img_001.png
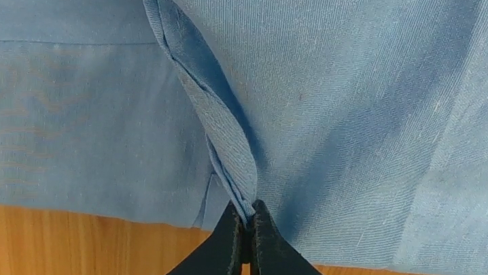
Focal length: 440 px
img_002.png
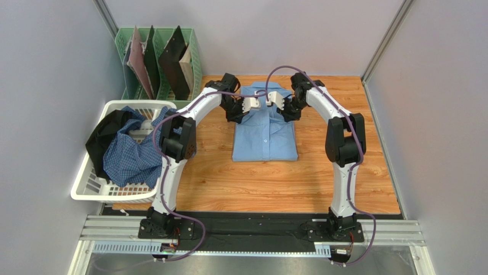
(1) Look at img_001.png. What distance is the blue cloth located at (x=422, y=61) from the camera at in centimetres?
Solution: 14.9
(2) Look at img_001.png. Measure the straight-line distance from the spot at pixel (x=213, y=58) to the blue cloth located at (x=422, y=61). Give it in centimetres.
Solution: 7.0
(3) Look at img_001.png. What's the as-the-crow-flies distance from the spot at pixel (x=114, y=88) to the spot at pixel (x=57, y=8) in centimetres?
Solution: 3.4
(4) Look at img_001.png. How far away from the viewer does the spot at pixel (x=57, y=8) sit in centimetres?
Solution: 16.2
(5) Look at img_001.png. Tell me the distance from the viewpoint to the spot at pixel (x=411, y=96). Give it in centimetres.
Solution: 15.1
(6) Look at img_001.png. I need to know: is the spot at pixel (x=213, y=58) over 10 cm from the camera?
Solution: yep
